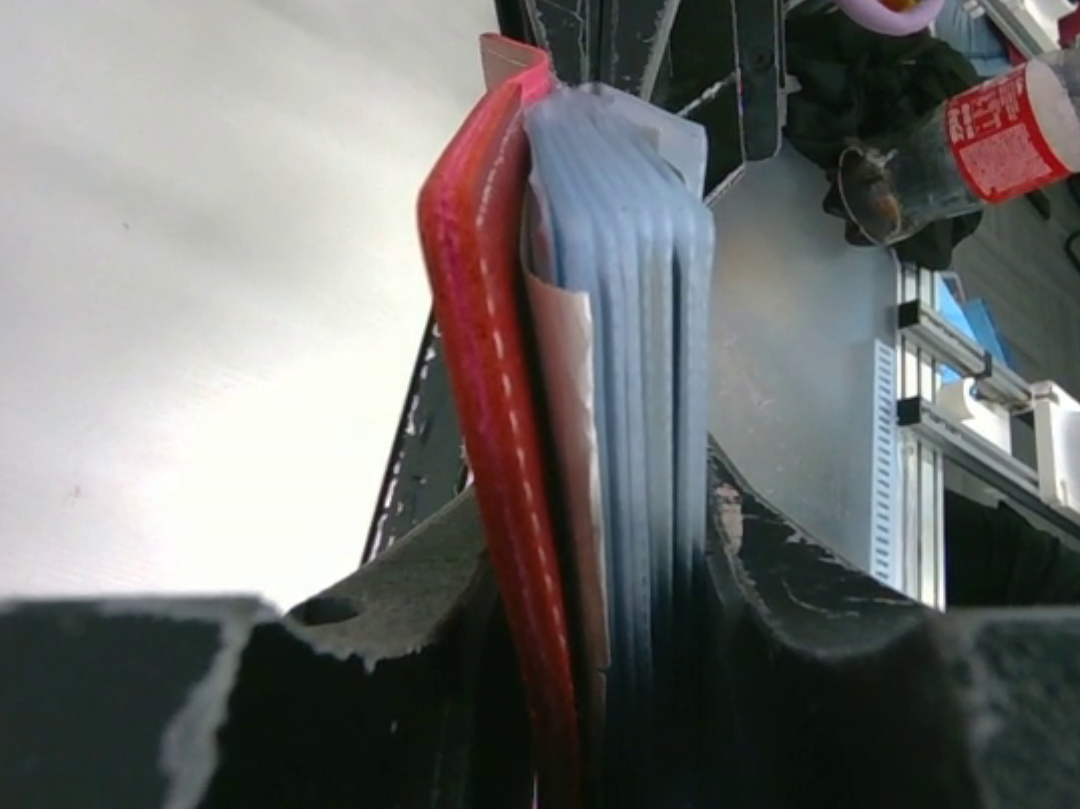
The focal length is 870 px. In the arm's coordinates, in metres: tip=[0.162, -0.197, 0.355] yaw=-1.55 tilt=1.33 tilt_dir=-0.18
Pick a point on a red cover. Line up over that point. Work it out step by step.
Red cover: pixel (494, 376)
Going straight down, the gripper lands at: (145, 583)
Error right in the picture: about -0.055 m, after correcting for the viewing angle (in raw pixels, the point is right of the landing spot)
Error up in the picture: about -0.015 m, after correcting for the viewing angle (in raw pixels, the point is above the landing spot)
Picture right, in the arm's axes = (cos(yaw), sin(yaw)) = (cos(-1.55), sin(-1.55)) = (0.021, -1.000)
Picture up, in the arm's axes = (-sin(yaw), cos(yaw)) = (1.000, 0.021)
Move = error right * picture right + error up * picture up = -0.055 * (0.021, -1.000) + (-0.015) * (1.000, 0.021) = (-0.016, 0.055) m
Goal = tip + move = (0.162, -0.197) + (-0.016, 0.055) = (0.146, -0.142) m
Distance to move = sqrt((-0.016)^2 + 0.055^2) = 0.057 m
Lined up already (within 0.02 m)? 0.057 >= 0.02, so no
